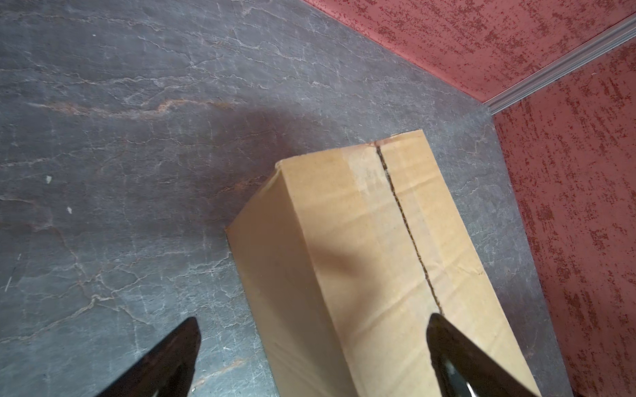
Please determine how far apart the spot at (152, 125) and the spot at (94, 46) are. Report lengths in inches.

3.7 inches.

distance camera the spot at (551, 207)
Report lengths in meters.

0.604 meters.

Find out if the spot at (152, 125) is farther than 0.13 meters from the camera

Yes.

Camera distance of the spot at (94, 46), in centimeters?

22.9 centimeters.

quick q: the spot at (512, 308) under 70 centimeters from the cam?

Yes.

